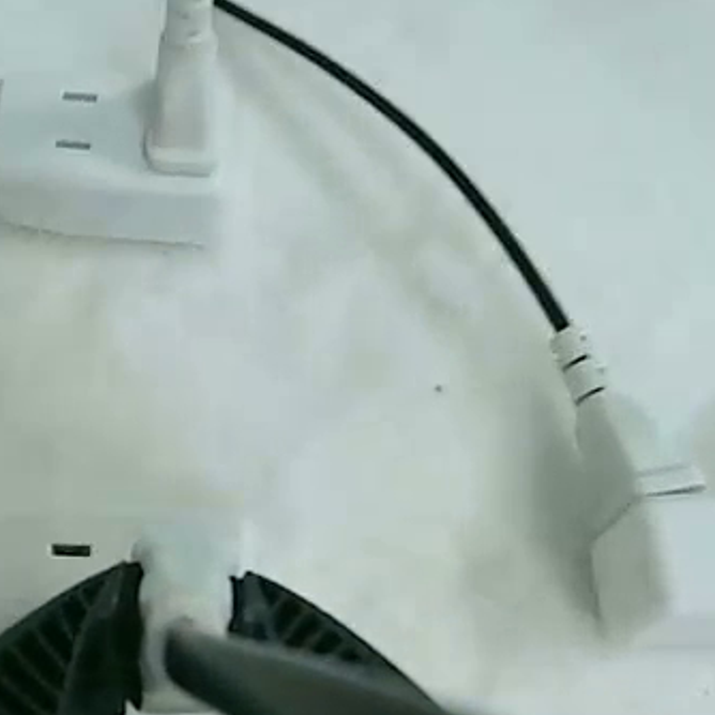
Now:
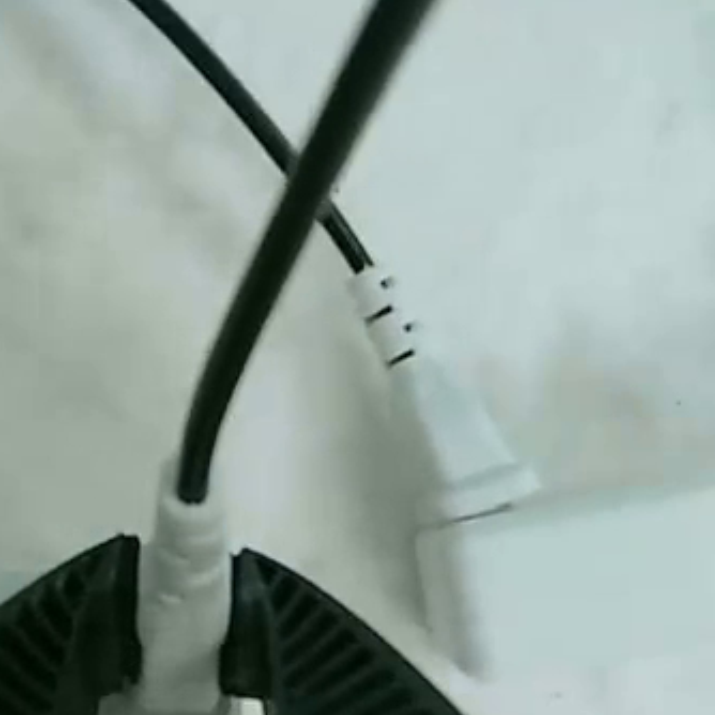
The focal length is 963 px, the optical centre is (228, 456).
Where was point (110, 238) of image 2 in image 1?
[362, 300]
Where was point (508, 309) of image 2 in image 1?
[663, 389]
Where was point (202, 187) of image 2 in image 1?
[433, 274]
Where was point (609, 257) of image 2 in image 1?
out of view
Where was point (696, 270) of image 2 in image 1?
out of view
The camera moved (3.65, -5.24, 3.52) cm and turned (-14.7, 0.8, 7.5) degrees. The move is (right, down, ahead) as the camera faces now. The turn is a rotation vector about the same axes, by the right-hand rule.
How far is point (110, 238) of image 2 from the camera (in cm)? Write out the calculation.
In image 1: (362, 300)
Lens distortion: small
Without the rotation = (362, 300) rotated by (14.7, -0.8, -7.5) degrees = (318, 13)
Parallax in y = 13 - 238 = -225 px
Pixels from centre = 13 - 456 = -443 px
Depth = (focal length * move down - pixels from centre * move ahead) / parallax = (963 * (-5.24) - (-443) * 3.52) / (-225) = (-5046.12 - (-1559.36)) / (-225) = -3486.76 / (-225) = 15.5 cm
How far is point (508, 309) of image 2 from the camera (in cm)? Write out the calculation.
In image 1: (663, 389)
Lens distortion: small
Without the rotation = (663, 389) rotated by (14.7, -0.8, -7.5) degrees = (643, 72)
Parallax in y = 72 - 309 = -237 px
Pixels from centre = 72 - 456 = -384 px
Depth = (focal length * move down - pixels from centre * move ahead) / parallax = (963 * (-5.24) - (-384) * 3.52) / (-237) = (-5046.12 - (-1351.68)) / (-237) = -3694.44 / (-237) = 15.6 cm
